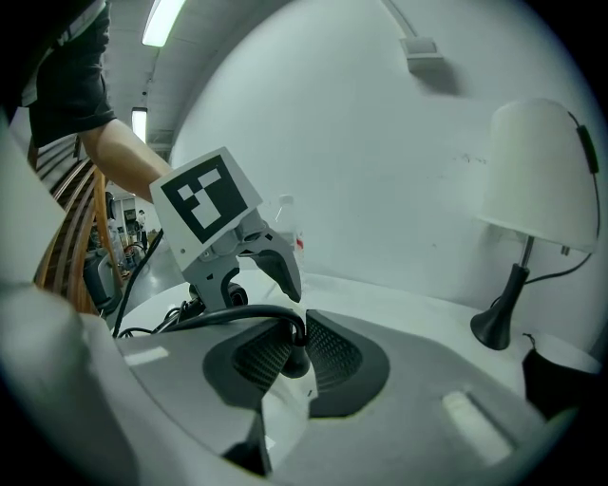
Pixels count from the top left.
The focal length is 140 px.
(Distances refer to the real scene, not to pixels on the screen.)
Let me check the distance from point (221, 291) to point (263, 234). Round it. 8 centimeters
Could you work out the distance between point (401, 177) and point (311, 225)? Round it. 27 centimeters
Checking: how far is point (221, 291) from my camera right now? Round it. 13 centimeters
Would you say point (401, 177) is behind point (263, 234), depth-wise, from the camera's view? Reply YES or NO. YES
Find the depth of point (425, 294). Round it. 27 centimeters
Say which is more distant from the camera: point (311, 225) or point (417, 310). point (311, 225)
